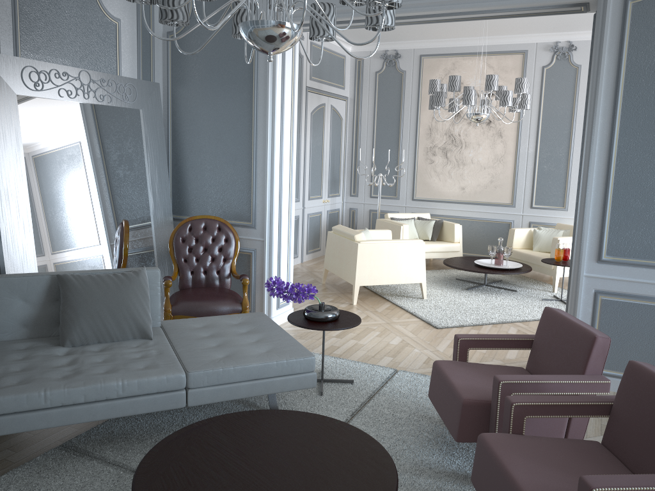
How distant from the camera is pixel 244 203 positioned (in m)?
4.21

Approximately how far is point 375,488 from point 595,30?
2680 millimetres

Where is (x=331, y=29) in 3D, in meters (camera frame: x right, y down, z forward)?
(0.01, -0.87, 2.40)

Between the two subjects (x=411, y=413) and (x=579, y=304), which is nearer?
(x=411, y=413)

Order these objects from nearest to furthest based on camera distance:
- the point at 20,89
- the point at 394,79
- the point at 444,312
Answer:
the point at 20,89
the point at 444,312
the point at 394,79

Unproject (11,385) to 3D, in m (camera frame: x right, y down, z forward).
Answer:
(-1.23, 0.58, 2.20)

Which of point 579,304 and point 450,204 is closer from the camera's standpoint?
point 579,304

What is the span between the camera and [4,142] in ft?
10.3

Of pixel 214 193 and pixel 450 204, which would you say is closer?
pixel 214 193

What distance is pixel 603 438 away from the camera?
2.00 meters

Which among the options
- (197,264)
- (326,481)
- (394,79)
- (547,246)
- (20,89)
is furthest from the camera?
(394,79)

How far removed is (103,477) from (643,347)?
2.83 meters

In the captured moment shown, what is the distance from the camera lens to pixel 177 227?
407 cm

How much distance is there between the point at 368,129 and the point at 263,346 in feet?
17.3

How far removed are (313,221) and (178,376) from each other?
474cm

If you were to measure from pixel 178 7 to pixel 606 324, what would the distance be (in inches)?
110

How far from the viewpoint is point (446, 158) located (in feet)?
23.5

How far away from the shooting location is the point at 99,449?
243 cm

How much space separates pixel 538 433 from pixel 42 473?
1.98 m

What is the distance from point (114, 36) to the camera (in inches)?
154

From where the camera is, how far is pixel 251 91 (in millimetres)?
4070

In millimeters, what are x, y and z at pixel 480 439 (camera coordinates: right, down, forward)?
(524, 701, 1948)

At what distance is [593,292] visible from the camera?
3258 millimetres
